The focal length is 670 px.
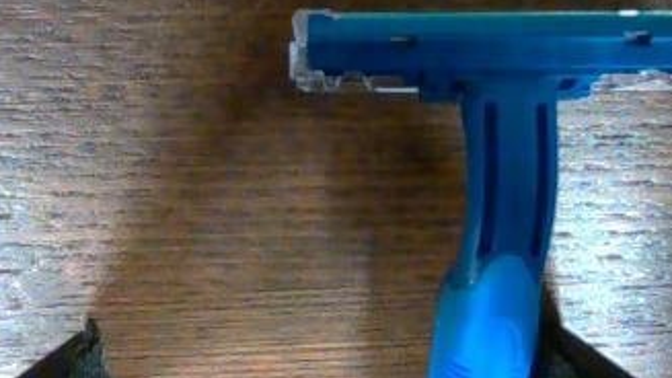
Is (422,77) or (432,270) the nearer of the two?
(422,77)

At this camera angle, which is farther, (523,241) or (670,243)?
(670,243)

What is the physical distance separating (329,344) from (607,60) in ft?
0.19

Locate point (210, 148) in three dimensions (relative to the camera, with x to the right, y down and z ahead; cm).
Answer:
(-1.5, -0.5, 8.2)

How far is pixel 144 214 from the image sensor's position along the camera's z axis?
0.285 ft

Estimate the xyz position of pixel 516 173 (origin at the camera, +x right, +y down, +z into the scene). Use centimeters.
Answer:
(1.8, -0.2, 6.7)

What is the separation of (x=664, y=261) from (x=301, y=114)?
0.175ft

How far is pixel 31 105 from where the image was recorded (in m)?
0.08

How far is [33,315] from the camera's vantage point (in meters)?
0.10

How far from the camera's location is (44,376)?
0.260ft

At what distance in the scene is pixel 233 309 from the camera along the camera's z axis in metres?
0.10

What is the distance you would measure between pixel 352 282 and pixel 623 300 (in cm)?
3.8

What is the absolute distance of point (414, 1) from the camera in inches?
2.83

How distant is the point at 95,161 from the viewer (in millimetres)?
83

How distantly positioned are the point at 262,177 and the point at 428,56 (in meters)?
0.03

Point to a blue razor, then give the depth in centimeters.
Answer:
[492,231], 6.9 centimeters

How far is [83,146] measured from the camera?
82 millimetres

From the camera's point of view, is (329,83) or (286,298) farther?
(286,298)
